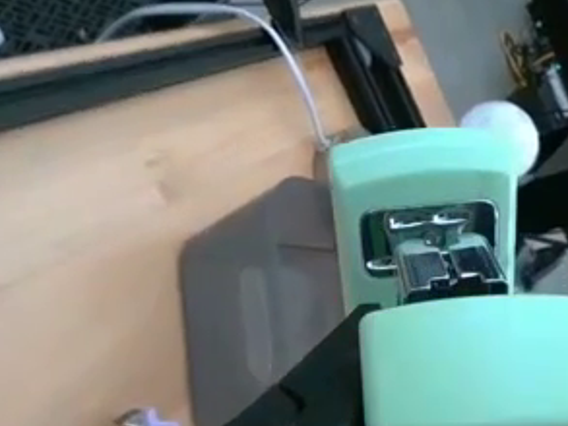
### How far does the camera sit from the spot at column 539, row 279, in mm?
Depth: 658mm.

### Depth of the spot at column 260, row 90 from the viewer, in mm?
457mm, roughly.

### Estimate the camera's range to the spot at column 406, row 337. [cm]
The depth is 7.6cm.

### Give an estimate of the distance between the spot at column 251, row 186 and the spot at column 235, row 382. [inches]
Roughly 5.7in in a straight line.

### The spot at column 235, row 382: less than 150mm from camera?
No.

